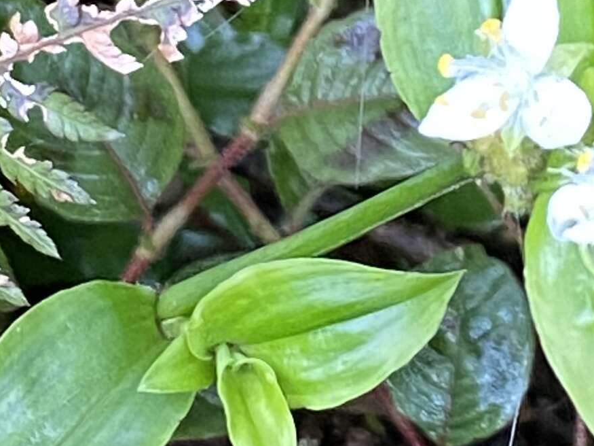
Question: How far away does the green bract @ <309, 326> sit from the point where this was shot (cm)?
Answer: 17.2

Question: Is distance camera to the green plant stem @ <322, 233> smaller than 10 cm? True or false?
Answer: False

Question: Compare the depth of the point at <134, 418> and the point at <381, 103>; which is closer to the camera?
Answer: point at <134, 418>

Question: What is the depth separation between the point at <516, 139> and the thin woody twig @ <239, 139>, the farther of the two (cm)?
Answer: 3.7

Question: Checking: how far is the point at <224, 369> from my camera right now (cm)?
Answer: 17.2

Question: What distance is there between the green plant stem @ <322, 233> and the green bract @ <309, 326> (cm)?
Answer: 1.0

Question: From the thin woody twig @ <239, 139>, how far is the point at <381, 103> (cm)?
Answer: 1.6

